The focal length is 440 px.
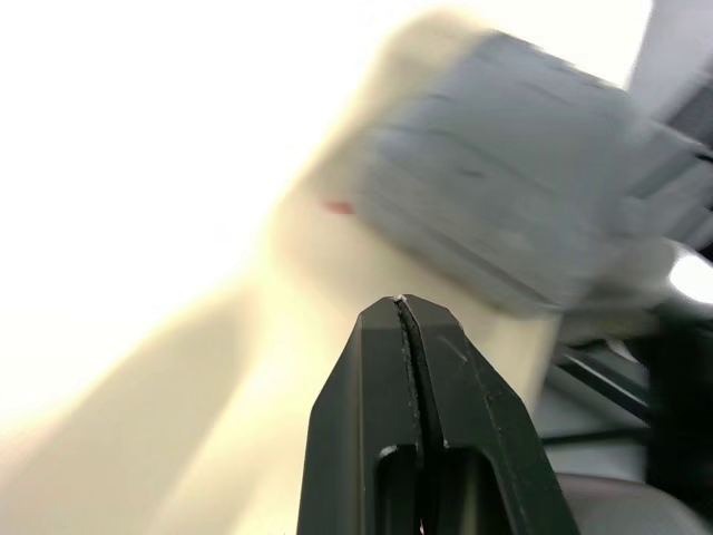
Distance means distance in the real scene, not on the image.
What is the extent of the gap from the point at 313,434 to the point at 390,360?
1.6cm

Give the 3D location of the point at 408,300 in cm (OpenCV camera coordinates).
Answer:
(1.0, 0.6, 8.7)

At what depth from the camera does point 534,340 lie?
0.17m

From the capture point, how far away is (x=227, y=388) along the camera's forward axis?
130 millimetres

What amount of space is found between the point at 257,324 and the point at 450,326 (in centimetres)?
8.2

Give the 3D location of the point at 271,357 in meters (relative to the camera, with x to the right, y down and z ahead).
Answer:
(-0.027, 0.027, 0.138)

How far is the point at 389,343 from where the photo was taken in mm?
72

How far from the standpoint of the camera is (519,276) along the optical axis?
161 millimetres

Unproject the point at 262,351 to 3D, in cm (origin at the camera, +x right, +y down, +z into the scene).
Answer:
(-3.0, 2.5, 13.8)

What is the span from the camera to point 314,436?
0.06 metres

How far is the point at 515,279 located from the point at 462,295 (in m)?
0.02

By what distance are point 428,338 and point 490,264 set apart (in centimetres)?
9.8

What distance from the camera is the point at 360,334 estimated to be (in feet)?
0.24

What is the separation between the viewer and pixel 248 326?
0.14 metres

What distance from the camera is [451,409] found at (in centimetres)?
6.0

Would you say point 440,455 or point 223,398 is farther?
point 223,398

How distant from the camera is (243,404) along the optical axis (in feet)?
0.42
